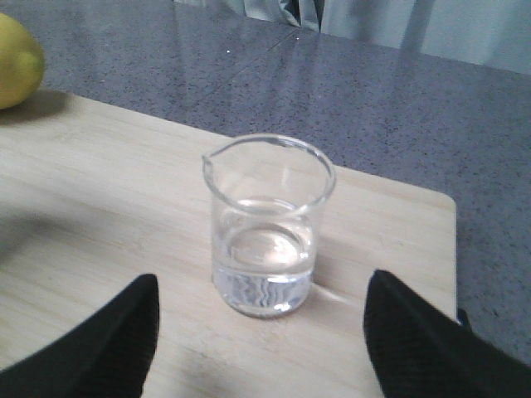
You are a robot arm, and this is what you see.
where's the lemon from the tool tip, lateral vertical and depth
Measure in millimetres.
152 millimetres left, 62 millimetres up, 172 millimetres forward.

